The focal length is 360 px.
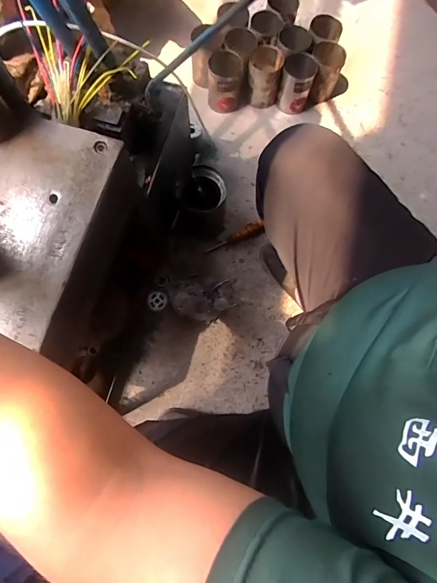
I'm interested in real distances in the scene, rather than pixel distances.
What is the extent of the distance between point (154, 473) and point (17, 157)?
48.8 centimetres

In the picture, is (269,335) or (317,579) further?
(269,335)

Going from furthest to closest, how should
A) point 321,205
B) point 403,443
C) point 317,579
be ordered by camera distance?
point 321,205, point 403,443, point 317,579

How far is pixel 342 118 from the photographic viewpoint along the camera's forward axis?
3.572 feet

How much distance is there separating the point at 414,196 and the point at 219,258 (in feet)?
1.912

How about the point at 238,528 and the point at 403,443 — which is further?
the point at 403,443

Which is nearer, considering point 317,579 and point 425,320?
point 317,579

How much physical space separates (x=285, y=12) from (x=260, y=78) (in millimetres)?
241

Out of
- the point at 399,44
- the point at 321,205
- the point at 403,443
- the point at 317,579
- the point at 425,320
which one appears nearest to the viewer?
the point at 317,579

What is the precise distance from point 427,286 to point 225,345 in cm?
60.2

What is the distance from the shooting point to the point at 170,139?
964mm

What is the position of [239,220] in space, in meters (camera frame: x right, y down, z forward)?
(0.057, -0.194, 0.998)

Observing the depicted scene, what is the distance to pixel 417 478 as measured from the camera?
217 mm

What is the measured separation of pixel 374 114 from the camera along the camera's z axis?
1066mm

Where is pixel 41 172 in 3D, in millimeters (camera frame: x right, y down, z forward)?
(-251, -168, 517)

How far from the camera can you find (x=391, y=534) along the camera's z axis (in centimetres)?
20.7

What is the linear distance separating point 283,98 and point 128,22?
1.979 feet

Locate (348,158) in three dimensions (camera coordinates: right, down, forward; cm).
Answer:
(18.1, -18.5, 50.7)

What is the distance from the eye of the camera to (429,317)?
1.037ft

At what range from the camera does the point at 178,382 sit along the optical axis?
875 mm

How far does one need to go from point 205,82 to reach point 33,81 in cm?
55.2

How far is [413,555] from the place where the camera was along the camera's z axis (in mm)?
190

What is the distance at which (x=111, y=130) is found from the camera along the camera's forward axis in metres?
0.653
